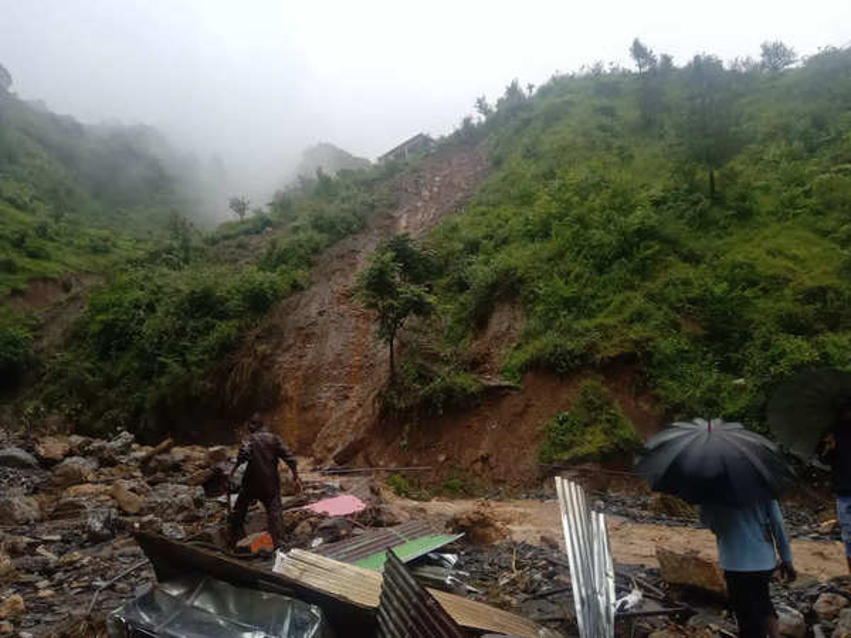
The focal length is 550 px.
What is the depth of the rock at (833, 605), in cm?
404.3
